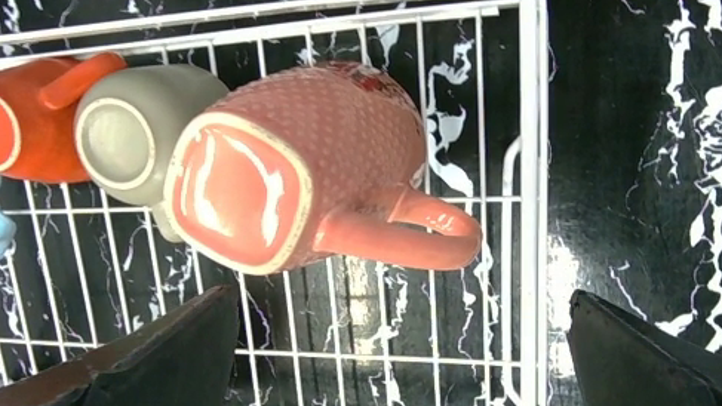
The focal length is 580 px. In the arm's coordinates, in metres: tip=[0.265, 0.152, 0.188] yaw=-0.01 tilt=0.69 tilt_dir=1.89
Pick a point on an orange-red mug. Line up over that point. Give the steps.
Orange-red mug: at (12, 120)
Where the gripper would land: (448, 243)
Offset right in the image ≈ -0.196 m
Offset up in the image ≈ 0.044 m
Image right, in the arm's axes = (cos(yaw), sin(yaw)) = (cos(-0.01), sin(-0.01)) = (1.000, -0.010)
Image up, in the arm's axes = (-sin(yaw), cos(yaw)) = (0.010, 1.000)
Move = offset right · image right + offset up · image up = -0.196 · (1.000, -0.010) + 0.044 · (0.010, 1.000) = (-0.196, 0.046) m
New position = tip + move = (0.265, 0.152) + (-0.196, 0.046) = (0.069, 0.198) m
Distance to move = √((-0.196)² + 0.046²) = 0.201 m
Lined up before moving (within 0.02 m)? 0.201 ≥ 0.02, so no
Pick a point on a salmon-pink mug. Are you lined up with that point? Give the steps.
Salmon-pink mug: at (300, 171)
Where the gripper would land: (448, 243)
Offset right in the image ≈ -0.037 m
Offset up in the image ≈ 0.031 m
Image right, in the arm's axes = (cos(yaw), sin(yaw)) = (cos(-0.01), sin(-0.01)) = (1.000, -0.010)
Image up, in the arm's axes = (-sin(yaw), cos(yaw)) = (0.010, 1.000)
Move = offset right · image right + offset up · image up = -0.037 · (1.000, -0.010) + 0.031 · (0.010, 1.000) = (-0.037, 0.031) m
New position = tip + move = (0.265, 0.152) + (-0.037, 0.031) = (0.228, 0.183) m
Distance to move = √((-0.037)² + 0.031²) = 0.048 m
Lined up (within 0.02 m)? 0.048 ≥ 0.02, so no
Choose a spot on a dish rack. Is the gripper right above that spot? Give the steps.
Dish rack: at (0, 323)
Where the gripper would land: (448, 243)
Offset right in the image ≈ -0.355 m
Offset up in the image ≈ -0.109 m
Image right, in the arm's axes = (cos(yaw), sin(yaw)) = (cos(-0.01), sin(-0.01)) = (1.000, -0.010)
Image up, in the arm's axes = (-sin(yaw), cos(yaw)) = (0.010, 1.000)
Move = offset right · image right + offset up · image up = -0.355 · (1.000, -0.010) + (-0.109) · (0.010, 1.000) = (-0.356, -0.105) m
New position = tip + move = (0.265, 0.152) + (-0.356, -0.105) = (-0.091, 0.047) m
Distance to move = √((-0.356)² + (-0.105)²) = 0.371 m
Lined up (within 0.02 m)? 0.371 ≥ 0.02, so no
